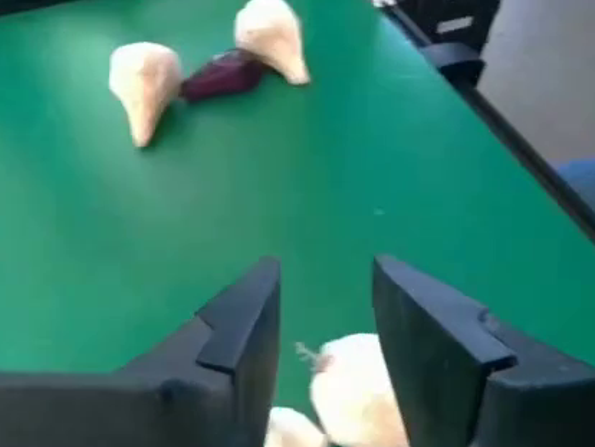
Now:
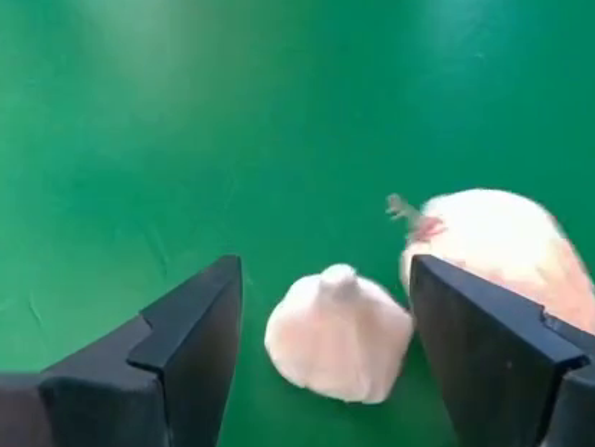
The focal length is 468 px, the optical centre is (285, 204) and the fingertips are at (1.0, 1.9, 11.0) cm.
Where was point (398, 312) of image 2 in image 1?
[312, 434]
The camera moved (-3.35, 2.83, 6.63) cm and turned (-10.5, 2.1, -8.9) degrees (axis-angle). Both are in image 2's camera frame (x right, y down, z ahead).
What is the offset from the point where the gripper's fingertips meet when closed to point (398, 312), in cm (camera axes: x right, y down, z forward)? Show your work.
In image 1: (312, 434)
Lens distortion: small
Without the rotation = (312, 434) rotated by (10.5, -2.1, 8.9) degrees = (267, 336)
Parallax in x = 267 - 398 = -131 px
Pixels from centre = 267 - 285 = -18 px
Depth = (focal length * move right - pixels from centre * move ahead) / parallax = (468 * (-3.35) - (-18) * 6.63) / (-131) = (-1567.8 - (-119.34)) / (-131) = -1448.46 / (-131) = 11.1 cm
Right of the camera = (x - centre x) * depth / focal length = (398 - 285) * 11.1 / 468 = 2.7 cm
Down from the camera = (y - centre y) * depth / focal length = (312 - 204) * 11.1 / 468 = 2.6 cm
From the fingertips = (right, down, depth) - fingertips = (2.7, 2.6, 11.1) - (1.0, 1.9, 11.0) = (1.7, 0.7, 0.1) cm
Between the fingers? yes
